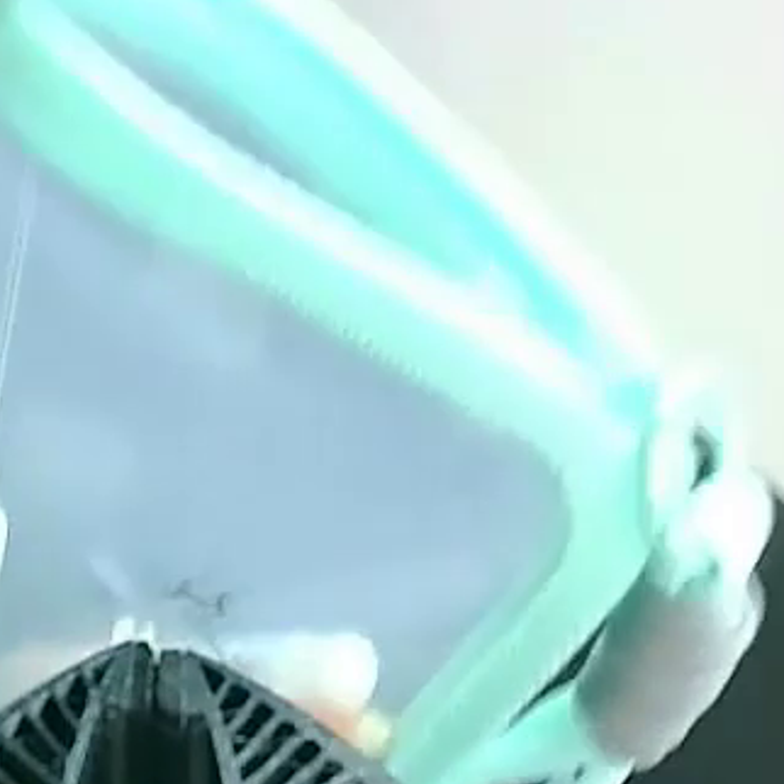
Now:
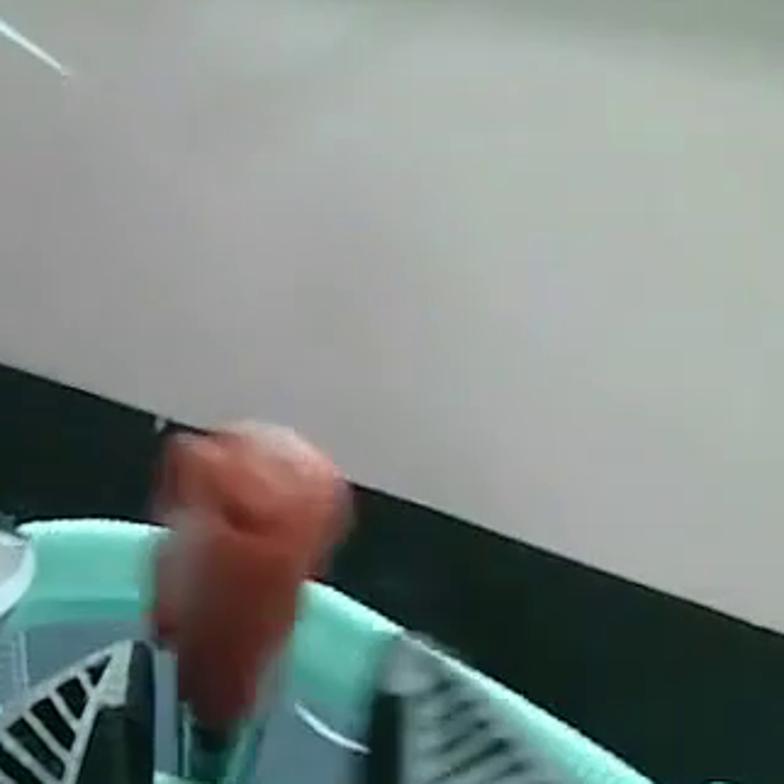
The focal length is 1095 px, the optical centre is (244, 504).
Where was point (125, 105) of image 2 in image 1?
out of view
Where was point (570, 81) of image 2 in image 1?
out of view
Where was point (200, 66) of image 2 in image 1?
out of view
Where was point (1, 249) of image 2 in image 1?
out of view
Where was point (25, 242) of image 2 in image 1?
out of view
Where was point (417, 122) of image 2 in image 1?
out of view
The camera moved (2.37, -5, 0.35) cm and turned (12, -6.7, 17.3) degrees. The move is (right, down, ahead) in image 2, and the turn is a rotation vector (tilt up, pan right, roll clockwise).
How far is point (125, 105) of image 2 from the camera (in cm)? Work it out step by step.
Same point in image 1: out of view, so can't triangulate
Depth by eye ~ 45.5 cm
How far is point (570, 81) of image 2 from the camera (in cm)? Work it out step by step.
Same point in image 1: out of view, so can't triangulate
Depth by eye ~ 35.2 cm
